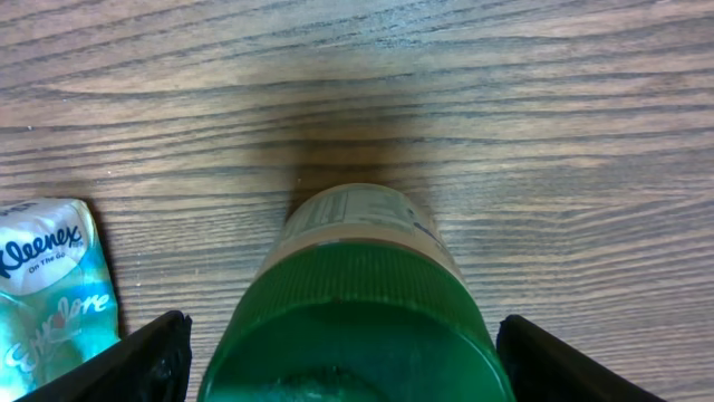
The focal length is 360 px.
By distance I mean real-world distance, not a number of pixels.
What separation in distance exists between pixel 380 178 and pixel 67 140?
12.5cm

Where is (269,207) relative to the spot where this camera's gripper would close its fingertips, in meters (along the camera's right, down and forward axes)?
(-0.034, -0.032, 0.053)

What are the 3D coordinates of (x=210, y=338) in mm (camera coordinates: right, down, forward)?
(-66, 64, 166)

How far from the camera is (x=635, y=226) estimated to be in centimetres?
14.7

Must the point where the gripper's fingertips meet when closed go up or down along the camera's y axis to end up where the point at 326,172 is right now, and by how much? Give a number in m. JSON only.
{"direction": "up", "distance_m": 0.046}

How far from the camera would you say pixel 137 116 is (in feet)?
0.455

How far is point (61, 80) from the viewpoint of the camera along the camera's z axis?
0.136 metres

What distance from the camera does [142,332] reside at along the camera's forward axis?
78mm

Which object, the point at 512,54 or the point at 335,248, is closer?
the point at 335,248

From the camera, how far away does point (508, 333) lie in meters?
0.091

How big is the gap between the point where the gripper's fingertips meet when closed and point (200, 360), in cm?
11.2

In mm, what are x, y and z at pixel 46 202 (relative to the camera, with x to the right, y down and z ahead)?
(-119, 1, 139)

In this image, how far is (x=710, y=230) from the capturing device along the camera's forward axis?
147 mm

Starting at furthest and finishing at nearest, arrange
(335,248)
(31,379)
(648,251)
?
1. (648,251)
2. (31,379)
3. (335,248)

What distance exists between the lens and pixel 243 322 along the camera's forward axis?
0.223 ft

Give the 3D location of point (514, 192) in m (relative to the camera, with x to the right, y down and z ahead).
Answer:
(0.064, -0.003, 0.144)

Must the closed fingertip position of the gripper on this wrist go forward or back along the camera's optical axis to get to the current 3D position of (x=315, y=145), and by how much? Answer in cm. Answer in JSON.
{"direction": "forward", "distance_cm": 4.6}

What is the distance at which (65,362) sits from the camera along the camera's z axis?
5.38 inches

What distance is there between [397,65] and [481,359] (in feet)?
0.336

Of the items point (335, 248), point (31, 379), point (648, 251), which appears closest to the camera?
point (335, 248)

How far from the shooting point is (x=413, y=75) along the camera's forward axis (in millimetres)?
132

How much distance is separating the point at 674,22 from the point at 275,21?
0.140 metres

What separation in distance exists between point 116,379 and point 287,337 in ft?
0.108

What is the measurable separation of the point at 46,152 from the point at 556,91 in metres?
0.200

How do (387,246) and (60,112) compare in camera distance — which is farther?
(60,112)

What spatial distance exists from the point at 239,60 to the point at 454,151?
0.088 meters

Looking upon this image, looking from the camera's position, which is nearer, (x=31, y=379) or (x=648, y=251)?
(x=31, y=379)
